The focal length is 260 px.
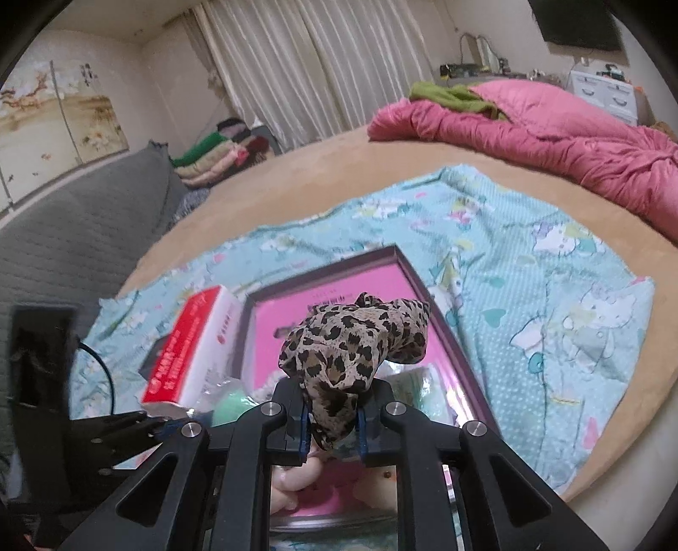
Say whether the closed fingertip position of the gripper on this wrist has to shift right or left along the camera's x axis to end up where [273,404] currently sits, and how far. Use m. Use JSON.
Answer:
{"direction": "left", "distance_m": 0.022}

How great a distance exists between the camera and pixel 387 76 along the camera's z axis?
6.872ft

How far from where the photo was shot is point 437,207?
0.437 meters

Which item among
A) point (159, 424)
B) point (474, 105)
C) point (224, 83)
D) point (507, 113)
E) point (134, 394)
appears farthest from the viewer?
point (224, 83)

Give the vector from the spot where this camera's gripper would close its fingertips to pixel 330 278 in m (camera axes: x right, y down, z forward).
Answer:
(-0.007, -0.053, 0.234)

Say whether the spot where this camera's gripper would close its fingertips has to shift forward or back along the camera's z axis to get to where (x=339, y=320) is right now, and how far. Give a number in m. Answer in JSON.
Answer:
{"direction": "back", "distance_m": 0.025}

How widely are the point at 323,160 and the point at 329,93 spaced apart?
1872 millimetres

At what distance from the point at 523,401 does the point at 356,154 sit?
3.239 feet

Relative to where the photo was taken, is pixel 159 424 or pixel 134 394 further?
pixel 134 394

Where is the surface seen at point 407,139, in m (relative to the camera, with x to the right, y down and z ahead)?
(0.288, -0.597, 0.886)

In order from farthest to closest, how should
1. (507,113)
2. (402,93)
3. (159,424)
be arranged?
(402,93) → (507,113) → (159,424)

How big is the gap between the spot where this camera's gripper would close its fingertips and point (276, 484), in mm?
109

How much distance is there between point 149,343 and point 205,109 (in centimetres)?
270.9

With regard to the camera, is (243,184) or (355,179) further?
(243,184)

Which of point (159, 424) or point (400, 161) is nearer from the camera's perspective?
point (159, 424)

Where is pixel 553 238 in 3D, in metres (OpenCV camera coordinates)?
(0.306, -0.072, 0.266)

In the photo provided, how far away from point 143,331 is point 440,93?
120.6 cm

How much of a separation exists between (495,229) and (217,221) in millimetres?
867

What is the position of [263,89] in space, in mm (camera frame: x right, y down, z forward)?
(-719, -2033, 2008)

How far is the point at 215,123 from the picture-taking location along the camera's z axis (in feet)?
6.968

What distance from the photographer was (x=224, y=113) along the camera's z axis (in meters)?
2.096

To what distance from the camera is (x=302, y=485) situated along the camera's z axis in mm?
140

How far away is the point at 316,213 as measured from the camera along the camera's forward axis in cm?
59.4

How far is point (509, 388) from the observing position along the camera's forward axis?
0.579 ft

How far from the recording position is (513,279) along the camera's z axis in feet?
0.840

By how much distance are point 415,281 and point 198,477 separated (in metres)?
0.284

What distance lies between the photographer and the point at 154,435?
125 mm
